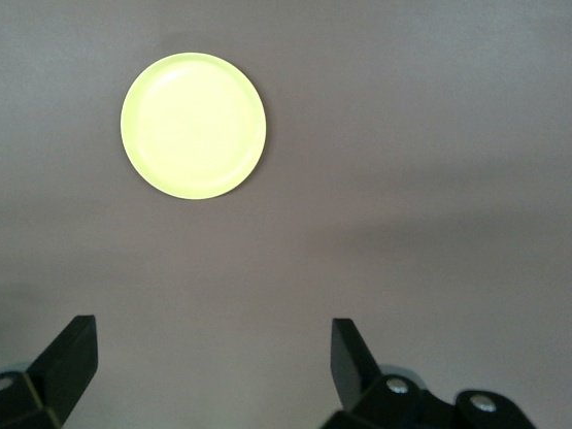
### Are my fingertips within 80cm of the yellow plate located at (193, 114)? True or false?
true

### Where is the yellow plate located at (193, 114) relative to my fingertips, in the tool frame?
5.2cm to the left, 10.6cm up and 36.6cm forward

